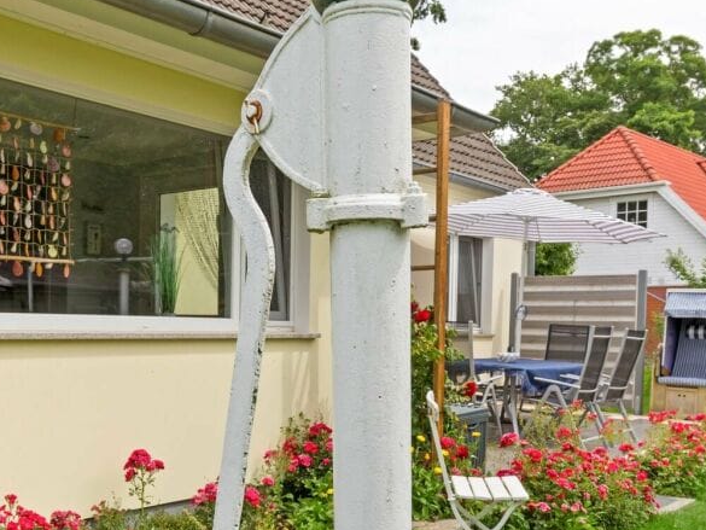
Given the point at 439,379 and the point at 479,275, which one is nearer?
the point at 439,379

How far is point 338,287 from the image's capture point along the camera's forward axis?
3.57 feet

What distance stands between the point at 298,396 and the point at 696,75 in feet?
129

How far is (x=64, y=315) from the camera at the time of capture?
16.0 ft

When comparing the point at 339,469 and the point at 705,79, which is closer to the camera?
the point at 339,469

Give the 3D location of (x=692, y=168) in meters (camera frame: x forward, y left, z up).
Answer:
(24.44, -8.92, 2.47)

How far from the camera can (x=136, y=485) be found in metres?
4.87

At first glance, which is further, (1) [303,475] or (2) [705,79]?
(2) [705,79]

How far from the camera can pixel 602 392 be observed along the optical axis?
908cm

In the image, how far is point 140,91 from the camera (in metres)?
5.26

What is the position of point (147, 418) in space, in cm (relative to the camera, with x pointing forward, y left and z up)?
(501, 119, -89)

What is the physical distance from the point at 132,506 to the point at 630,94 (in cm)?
3948

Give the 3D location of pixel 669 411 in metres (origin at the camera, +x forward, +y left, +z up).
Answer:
(11.53, -4.06, -1.90)

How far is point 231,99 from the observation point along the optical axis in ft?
19.2

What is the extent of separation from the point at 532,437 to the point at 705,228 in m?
13.4

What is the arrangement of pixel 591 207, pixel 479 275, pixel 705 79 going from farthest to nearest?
pixel 705 79 → pixel 591 207 → pixel 479 275

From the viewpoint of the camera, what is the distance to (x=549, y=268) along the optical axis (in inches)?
711

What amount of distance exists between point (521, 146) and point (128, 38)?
37949 mm

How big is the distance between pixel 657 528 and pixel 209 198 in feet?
12.4

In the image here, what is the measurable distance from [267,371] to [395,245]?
4958 mm

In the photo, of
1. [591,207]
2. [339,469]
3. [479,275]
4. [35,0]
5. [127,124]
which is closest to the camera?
[339,469]

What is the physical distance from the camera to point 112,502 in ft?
15.6

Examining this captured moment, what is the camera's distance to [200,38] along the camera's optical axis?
4.72m
